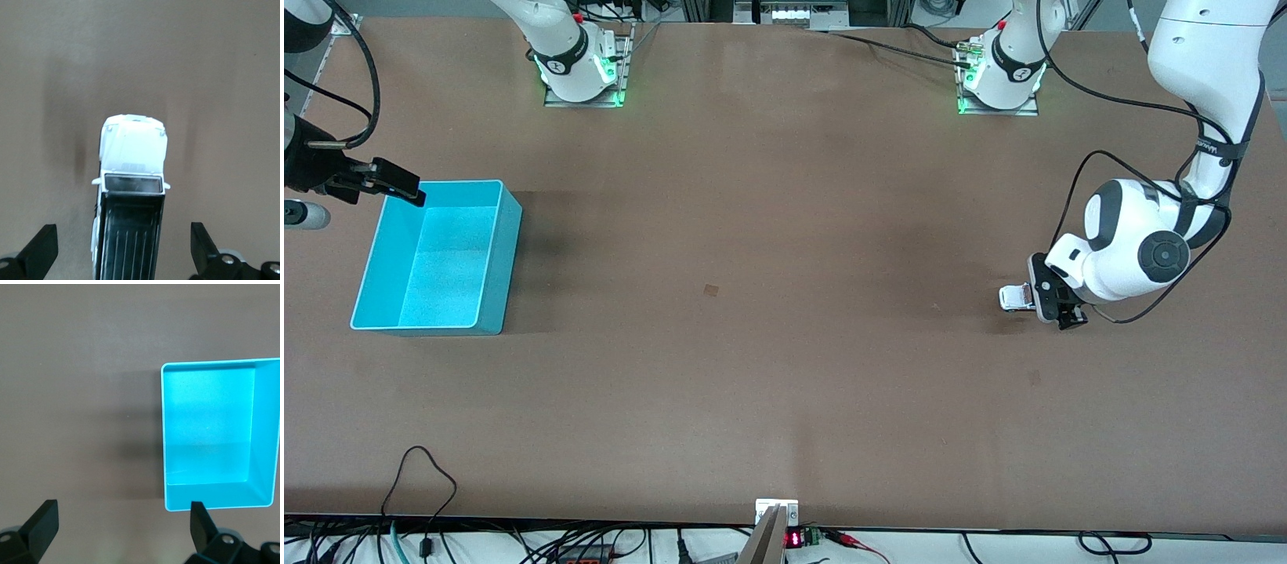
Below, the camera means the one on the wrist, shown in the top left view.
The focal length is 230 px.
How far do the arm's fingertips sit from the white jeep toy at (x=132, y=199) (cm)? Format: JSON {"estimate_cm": 3.1}
